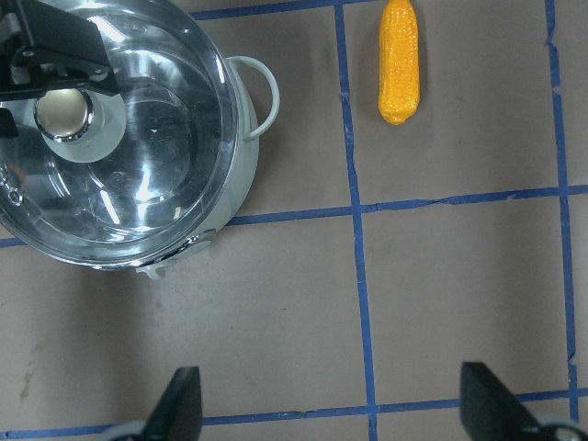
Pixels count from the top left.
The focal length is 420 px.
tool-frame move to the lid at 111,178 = 7.9 inches to the left; 3.0 inches up; 11.1 inches forward.
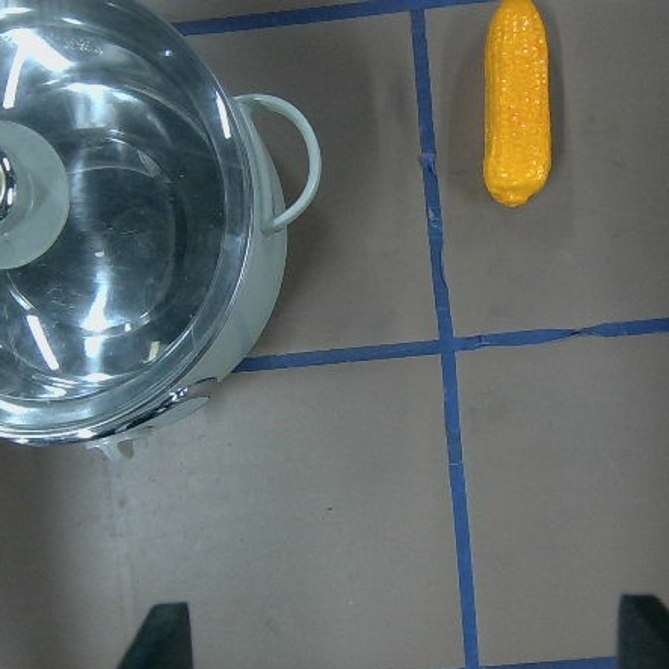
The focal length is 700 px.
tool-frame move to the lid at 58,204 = 5.9 inches to the left; 4.6 inches up; 7.3 inches forward.
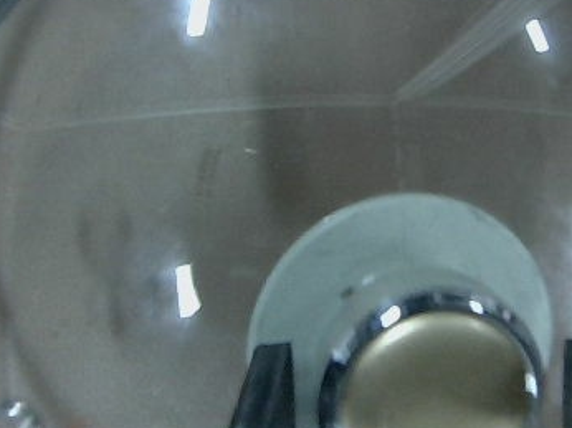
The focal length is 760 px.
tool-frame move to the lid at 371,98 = 0.4 inches to the left; 2.2 inches up; 2.3 inches forward.
